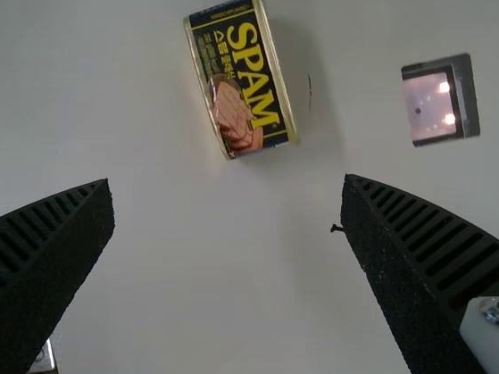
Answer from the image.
**Question:** From where this photo was taken, how far away is the can?
A: 43.0 centimeters B: 21.6 centimeters
**Answer:** B

**Question:** Longest visible extent of the can?
A: 6.4 centimeters B: 3.0 centimeters C: 9.2 centimeters D: 4.4 centimeters
**Answer:** C

**Question:** Determine whether the can is narrower than 3 centimeters.
A: No B: Yes
**Answer:** A

**Question:** If you measured straight from the worktop at pixel [187, 272] to the can at pixel [241, 78] with a ruler, what would you get?
A: 3.5 centimeters B: 5.8 centimeters C: 9.6 centimeters D: 15.8 centimeters
**Answer:** D

**Question:** Give me the depth of the worktop.
A: 46.4 centimeters B: 17.4 centimeters C: 75.8 centimeters D: 28.4 centimeters
**Answer:** D

